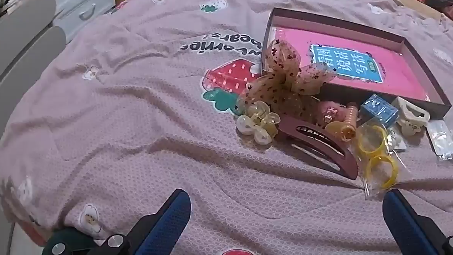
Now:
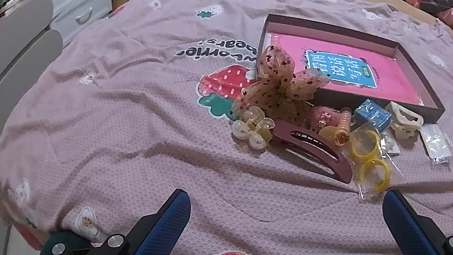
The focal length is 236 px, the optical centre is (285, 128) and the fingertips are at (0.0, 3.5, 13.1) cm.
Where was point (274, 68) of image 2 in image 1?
[279, 62]
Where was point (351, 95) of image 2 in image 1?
[357, 90]
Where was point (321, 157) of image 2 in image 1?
[327, 152]
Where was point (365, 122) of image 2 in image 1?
[371, 117]
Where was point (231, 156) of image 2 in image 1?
[236, 152]
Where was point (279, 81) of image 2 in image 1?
[285, 75]
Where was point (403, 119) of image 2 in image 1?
[410, 115]
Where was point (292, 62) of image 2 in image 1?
[298, 56]
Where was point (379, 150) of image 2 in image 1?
[386, 146]
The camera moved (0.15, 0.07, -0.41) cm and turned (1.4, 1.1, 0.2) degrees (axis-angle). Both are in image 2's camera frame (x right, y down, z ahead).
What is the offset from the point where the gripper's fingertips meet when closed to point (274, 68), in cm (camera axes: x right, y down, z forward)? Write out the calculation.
Same point in image 1: (279, 62)
Lens distortion: small
Without the rotation = (279, 62) rotated by (-1.4, -1.1, -0.2) degrees = (274, 68)
Disparity in x = 274 - 274 = 0 px, too small to triangulate
Depth ≈ 24.6 cm
Right of the camera ≈ -1.2 cm
Down from the camera ≈ -6.4 cm
Offset = (right, down, depth) - fingertips = (-1.2, -6.4, 24.6) - (0.0, 3.5, 13.1) = (-1.2, -9.9, 11.5) cm
Between the fingers? no
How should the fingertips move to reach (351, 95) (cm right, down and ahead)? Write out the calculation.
Same point in image 1: (357, 90)
Lens distortion: small
Without the rotation = (357, 90) rotated by (-1.4, -1.1, -0.2) degrees = (352, 96)
Disparity in x = 352 - 351 = 1 px, too small to triangulate
Depth ≈ 29.4 cm
Right of the camera ≈ 8.5 cm
Down from the camera ≈ -4.2 cm
Offset = (right, down, depth) - fingertips = (8.5, -4.2, 29.4) - (0.0, 3.5, 13.1) = (8.5, -7.7, 16.3) cm
Between the fingers? no
